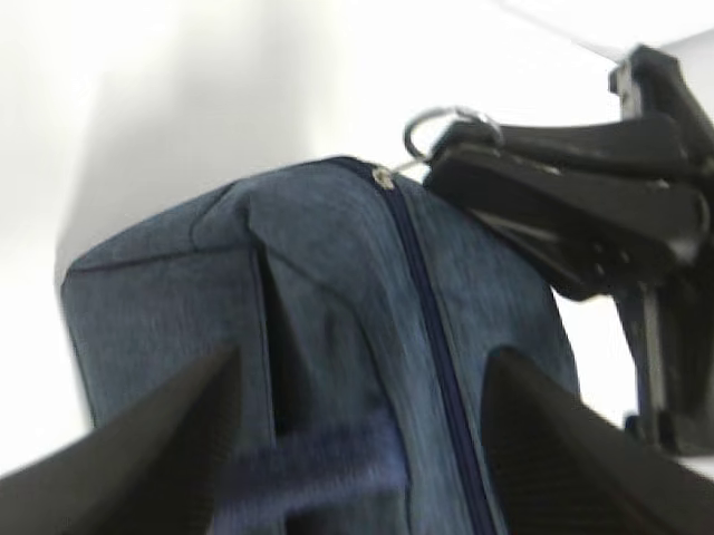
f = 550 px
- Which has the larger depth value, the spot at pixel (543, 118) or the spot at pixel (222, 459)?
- Depth comparison of the spot at pixel (543, 118) and the spot at pixel (222, 459): the farther is the spot at pixel (543, 118).
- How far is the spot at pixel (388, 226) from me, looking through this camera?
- Along the camera's viewing axis, the spot at pixel (388, 226) is 14.9 cm out.
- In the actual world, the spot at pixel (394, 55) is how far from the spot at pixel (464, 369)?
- A straight line from the spot at pixel (394, 55) to the spot at pixel (464, 369) would be 33.6 cm long.
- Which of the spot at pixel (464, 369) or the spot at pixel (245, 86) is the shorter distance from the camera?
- Depth-wise, of the spot at pixel (464, 369) and the spot at pixel (245, 86), the nearer is the spot at pixel (464, 369).
